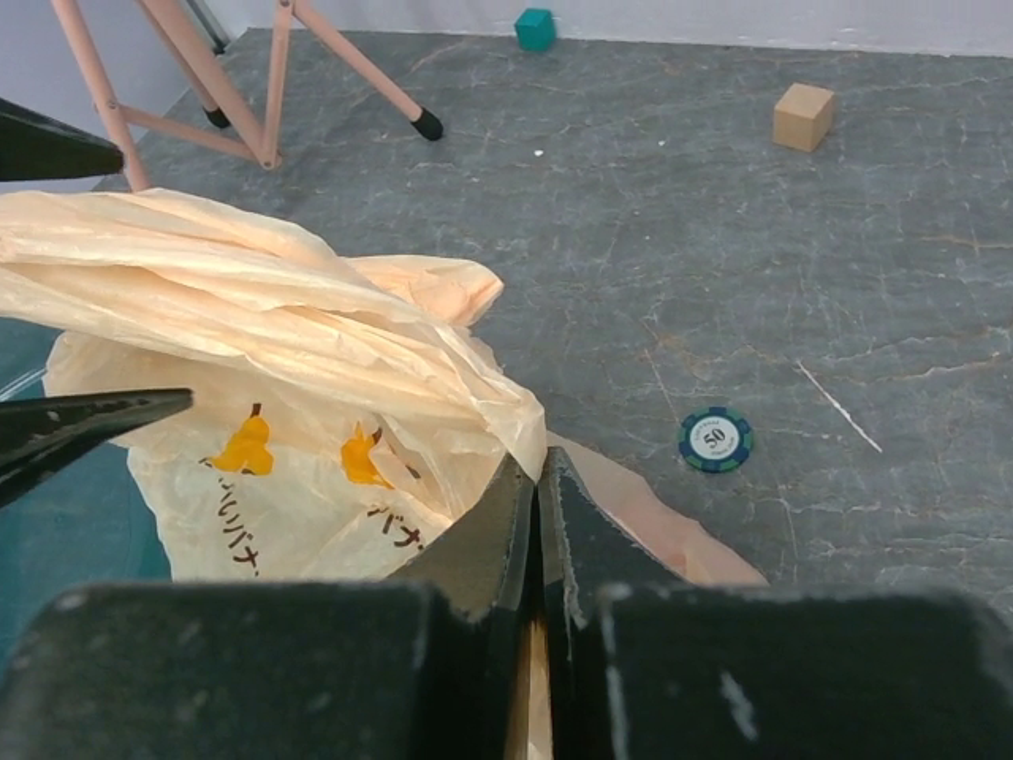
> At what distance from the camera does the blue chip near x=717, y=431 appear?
Judging by eye, the blue chip near x=717, y=431 is 37.9 cm from the camera.
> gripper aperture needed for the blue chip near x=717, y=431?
From the image, the width of the blue chip near x=717, y=431 is estimated at 3.9 cm.
